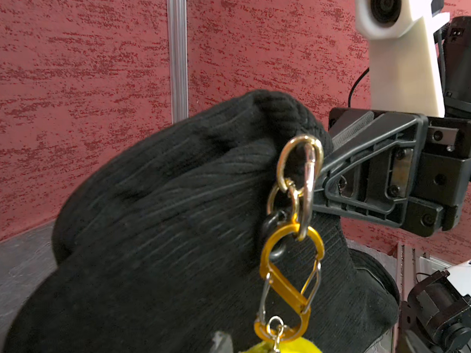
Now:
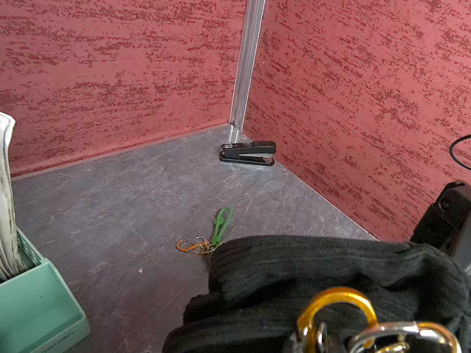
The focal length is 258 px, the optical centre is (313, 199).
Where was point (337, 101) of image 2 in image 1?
hidden
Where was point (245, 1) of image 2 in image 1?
[166, 48]
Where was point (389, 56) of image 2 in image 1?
[312, 67]
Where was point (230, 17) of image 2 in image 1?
[155, 65]
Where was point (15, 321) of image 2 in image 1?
out of view
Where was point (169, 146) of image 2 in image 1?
hidden
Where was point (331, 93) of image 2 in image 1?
hidden
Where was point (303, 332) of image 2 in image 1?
moved
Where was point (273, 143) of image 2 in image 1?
hidden
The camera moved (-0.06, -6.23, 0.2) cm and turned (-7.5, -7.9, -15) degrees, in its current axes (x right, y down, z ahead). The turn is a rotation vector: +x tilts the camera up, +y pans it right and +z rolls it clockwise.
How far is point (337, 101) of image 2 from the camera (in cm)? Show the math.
Match in image 1: hidden, so can't triangulate
Depth ≈ 67.6 cm
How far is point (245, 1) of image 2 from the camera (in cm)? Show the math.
Match in image 1: (166, 48)
Lens distortion: small, but non-square pixels can throw off triangulation
Depth ≈ 67.2 cm
